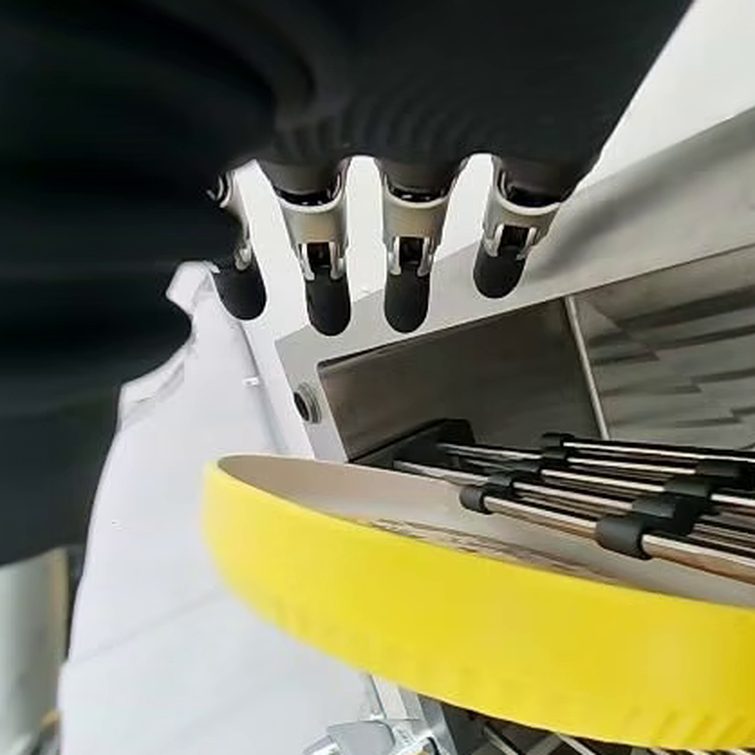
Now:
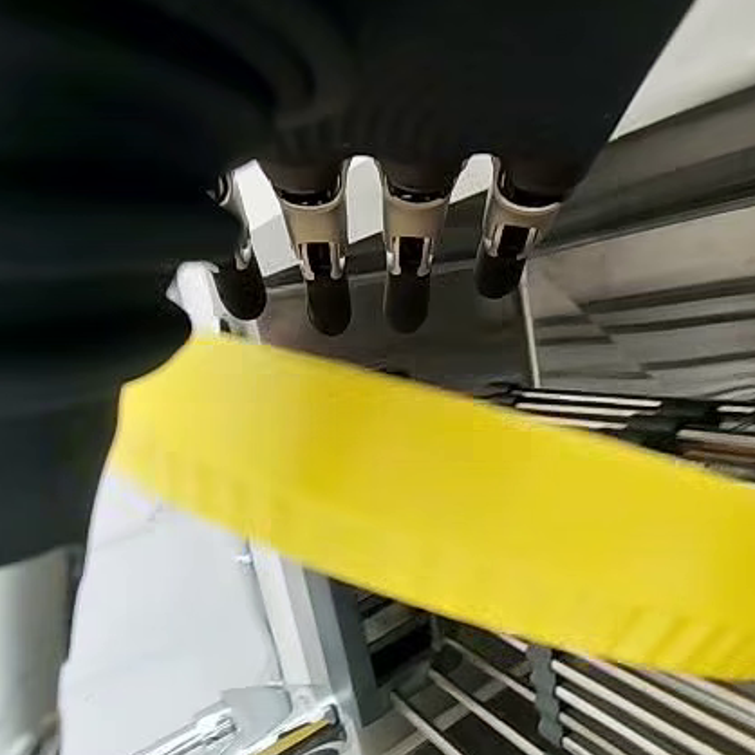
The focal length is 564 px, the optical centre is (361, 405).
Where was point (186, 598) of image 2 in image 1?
[286, 642]
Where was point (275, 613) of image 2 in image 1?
hidden
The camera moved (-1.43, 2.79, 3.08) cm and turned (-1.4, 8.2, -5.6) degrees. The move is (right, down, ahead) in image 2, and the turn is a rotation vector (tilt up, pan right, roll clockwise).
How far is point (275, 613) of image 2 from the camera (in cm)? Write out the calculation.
Same point in image 1: hidden, so can't triangulate
Depth by eye ≈ 46.2 cm
